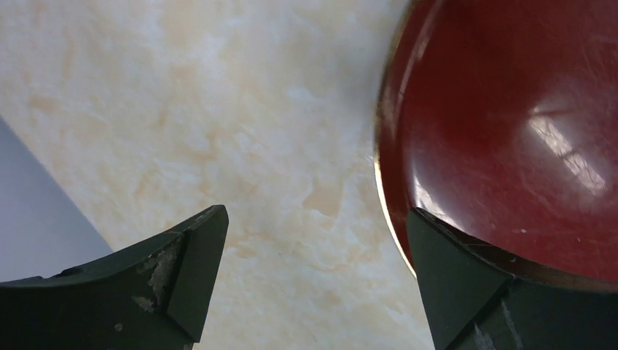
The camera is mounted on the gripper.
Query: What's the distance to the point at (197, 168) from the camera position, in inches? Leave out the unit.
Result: 11.4
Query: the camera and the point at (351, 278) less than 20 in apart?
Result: yes
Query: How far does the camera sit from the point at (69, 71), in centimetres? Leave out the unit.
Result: 32.5
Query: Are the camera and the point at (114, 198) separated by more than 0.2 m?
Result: yes
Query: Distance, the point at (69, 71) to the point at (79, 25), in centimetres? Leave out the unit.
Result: 5.8
